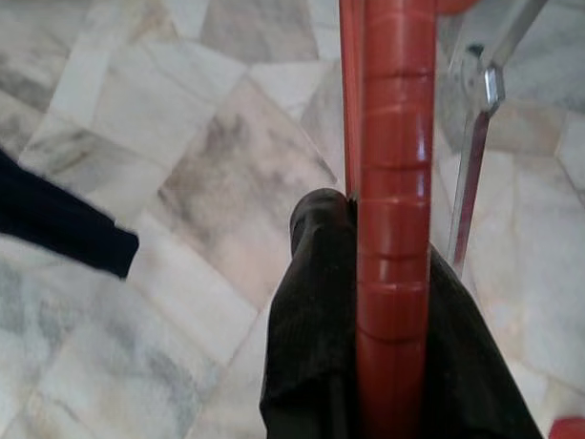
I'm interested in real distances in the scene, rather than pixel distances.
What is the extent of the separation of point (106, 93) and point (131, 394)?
647 mm

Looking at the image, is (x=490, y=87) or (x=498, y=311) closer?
(x=490, y=87)

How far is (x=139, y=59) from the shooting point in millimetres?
907

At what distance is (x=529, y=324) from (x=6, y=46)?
129.3 centimetres

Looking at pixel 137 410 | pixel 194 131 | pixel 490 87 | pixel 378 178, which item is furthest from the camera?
pixel 194 131

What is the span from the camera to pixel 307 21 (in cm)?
91.0

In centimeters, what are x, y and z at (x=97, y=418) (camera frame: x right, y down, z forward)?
(-33.1, 33.8, 66.0)

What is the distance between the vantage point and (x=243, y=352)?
2.229 ft

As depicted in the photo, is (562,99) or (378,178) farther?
(562,99)

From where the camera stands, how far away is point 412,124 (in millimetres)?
60

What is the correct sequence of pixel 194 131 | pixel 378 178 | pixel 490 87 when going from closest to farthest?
pixel 378 178, pixel 490 87, pixel 194 131

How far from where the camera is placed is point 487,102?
1.387 ft

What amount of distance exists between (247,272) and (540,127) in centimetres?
68.0

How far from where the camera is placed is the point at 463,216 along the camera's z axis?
1.830ft

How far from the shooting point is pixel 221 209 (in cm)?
77.1

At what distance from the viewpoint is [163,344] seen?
0.69 meters

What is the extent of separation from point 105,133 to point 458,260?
0.77 metres

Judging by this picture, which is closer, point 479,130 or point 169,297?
point 479,130

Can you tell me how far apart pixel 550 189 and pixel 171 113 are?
80.3cm

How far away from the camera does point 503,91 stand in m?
0.42

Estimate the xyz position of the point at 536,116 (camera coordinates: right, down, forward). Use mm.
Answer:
(521, -219, 819)

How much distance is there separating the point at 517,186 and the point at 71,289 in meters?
0.89

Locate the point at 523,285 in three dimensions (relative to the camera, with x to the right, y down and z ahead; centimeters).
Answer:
(41.1, 11.8, 68.6)
